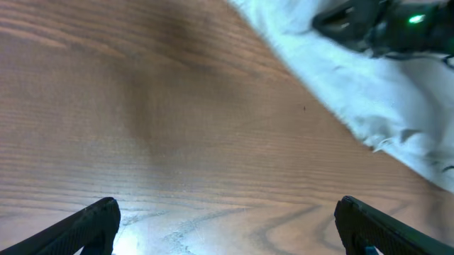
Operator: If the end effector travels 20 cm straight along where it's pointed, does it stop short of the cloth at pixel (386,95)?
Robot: Yes.
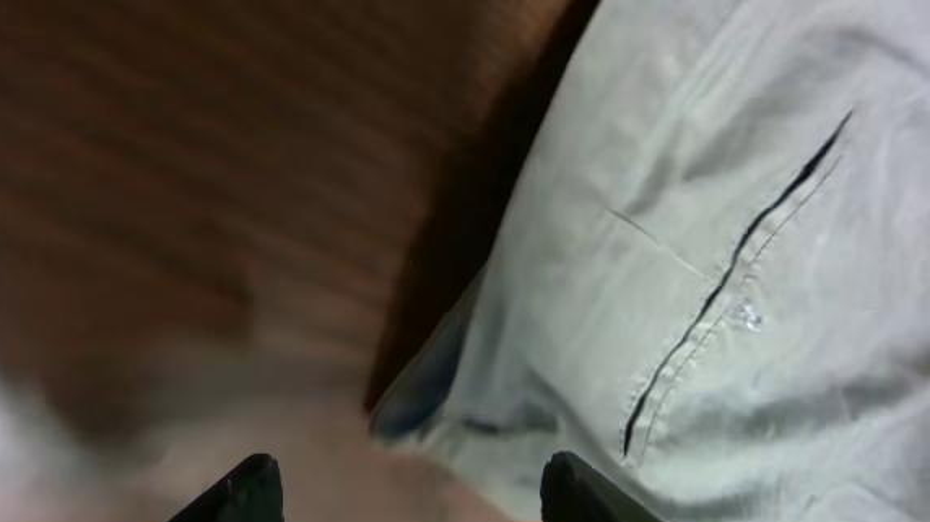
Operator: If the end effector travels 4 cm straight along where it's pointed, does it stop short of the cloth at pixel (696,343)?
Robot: Yes.
